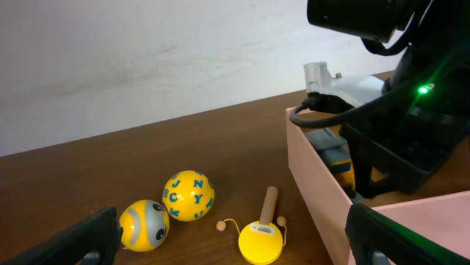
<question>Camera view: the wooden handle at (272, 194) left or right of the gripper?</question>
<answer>Right.</answer>
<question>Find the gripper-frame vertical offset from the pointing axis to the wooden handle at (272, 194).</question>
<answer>5.4 in down.</answer>
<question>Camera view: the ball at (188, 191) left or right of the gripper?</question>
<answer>Left.</answer>
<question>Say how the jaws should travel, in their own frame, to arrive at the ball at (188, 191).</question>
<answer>2.2 in left, 4.5 in down, 6.0 in forward.</answer>
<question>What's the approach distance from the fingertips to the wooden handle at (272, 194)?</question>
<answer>Approx. 6.9 in.</answer>
